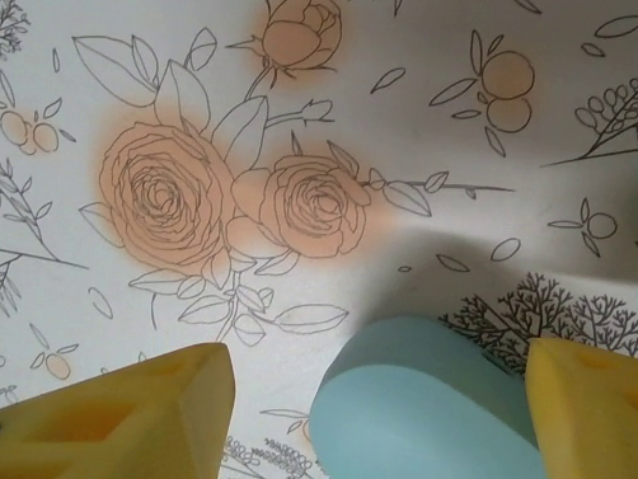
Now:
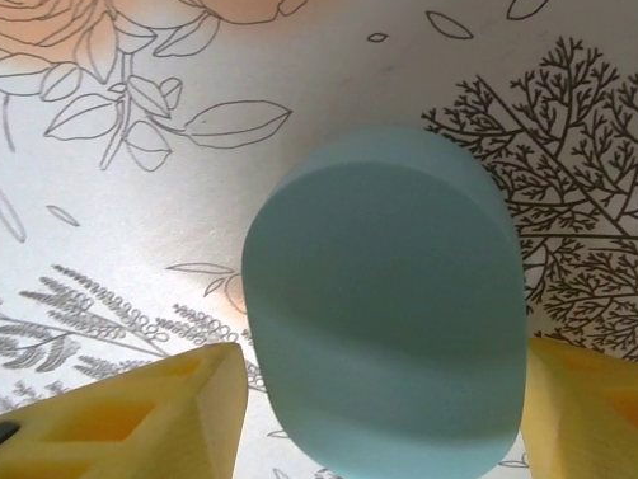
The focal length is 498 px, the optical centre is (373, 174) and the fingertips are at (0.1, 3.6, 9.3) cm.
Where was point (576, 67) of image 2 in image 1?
[542, 291]
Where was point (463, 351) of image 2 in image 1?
out of view
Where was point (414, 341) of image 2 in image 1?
out of view
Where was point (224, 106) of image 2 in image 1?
[302, 306]
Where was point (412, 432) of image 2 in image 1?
out of view
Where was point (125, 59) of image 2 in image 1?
[235, 275]
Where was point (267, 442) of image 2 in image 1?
out of view
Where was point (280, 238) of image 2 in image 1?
[342, 413]
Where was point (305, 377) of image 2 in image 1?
out of view
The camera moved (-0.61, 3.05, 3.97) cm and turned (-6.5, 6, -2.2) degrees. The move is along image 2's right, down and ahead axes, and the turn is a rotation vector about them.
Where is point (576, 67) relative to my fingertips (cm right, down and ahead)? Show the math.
Match in image 1: (542, 291)
Lens distortion: small
Corrected for the turn = (542, 291) rotated by (6.5, -6, 2.2) degrees = (480, 235)
Shift in y = 235 - 67 = 168 px
Pixels from centre = 235 - 174 = 61 px
Depth = (focal length × move down - pixels from centre × move ahead) / shift = (498 × 3.05 - 61 × 3.97) / 168 = (1518.9 - 242.17) / 168 = 1276.73 / 168 = 7.6 cm
Right of the camera = (x - centre x) × depth / focal length = (576 - 373) × 7.6 / 498 = 3.1 cm
Down from the camera = (y - centre y) × depth / focal length = (67 - 174) × 7.6 / 498 = -1.6 cm
Offset = (right, down, depth) - fingertips = (3.1, -1.6, 7.6) - (0.1, 3.6, 9.3) = (3.0, -5.2, -1.7) cm
Would closing now pinch that exact spot? no
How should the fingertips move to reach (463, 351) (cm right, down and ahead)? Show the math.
Match in image 1: out of view, so can't triangulate
Depth ≈ 7.4 cm
Right of the camera = (x - centre x) × depth / focal length = (463 - 373) × 7.4 / 498 = 1.3 cm
Down from the camera = (y - centre y) × depth / focal length = (351 - 174) × 7.4 / 498 = 2.6 cm
Offset = (right, down, depth) - fingertips = (1.3, 2.6, 7.4) - (0.1, 3.6, 9.3) = (1.2, -1.0, -1.9) cm
Would closing now pinch that exact spot? maybe
